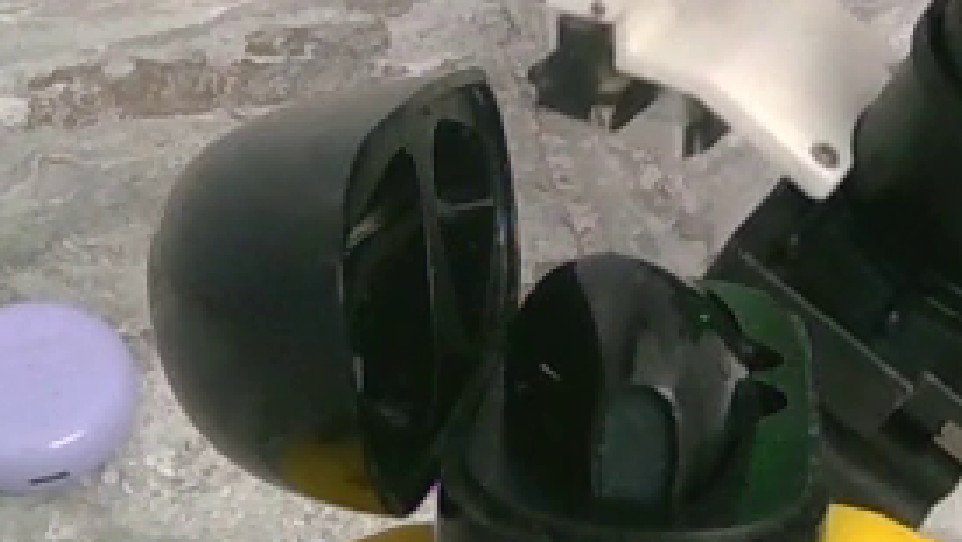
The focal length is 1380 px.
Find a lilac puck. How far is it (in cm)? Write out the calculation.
Position in the image: (36, 386)
Edges: (29, 305), (29, 491)
Size in pixels = 491 - 305 = 186 px
Physical size ≈ 4.7 cm
Depth = focal length · physical size / size in pixels = 1380 · 4.7 / 186 = 34.9 cm
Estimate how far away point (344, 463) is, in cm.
6.8
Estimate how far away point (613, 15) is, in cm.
28.0
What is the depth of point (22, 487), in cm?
32.1
